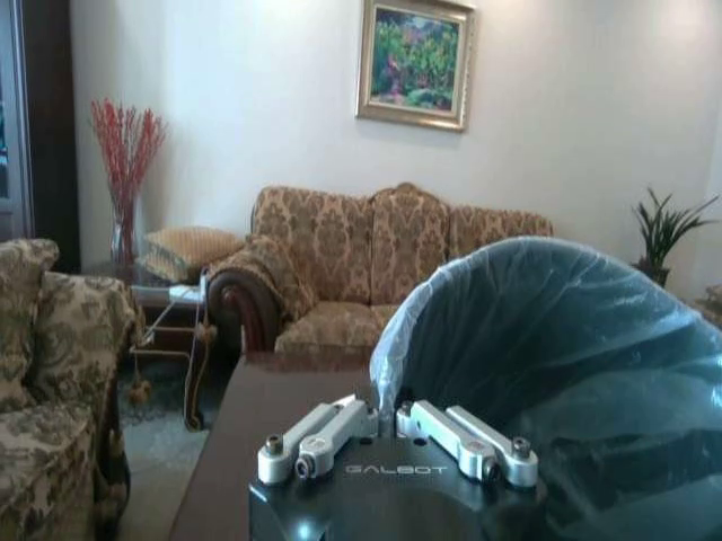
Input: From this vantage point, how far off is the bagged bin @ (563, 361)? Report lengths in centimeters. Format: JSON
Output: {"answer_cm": 24.6}
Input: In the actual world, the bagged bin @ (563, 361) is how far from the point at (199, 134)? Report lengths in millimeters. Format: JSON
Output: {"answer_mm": 2679}
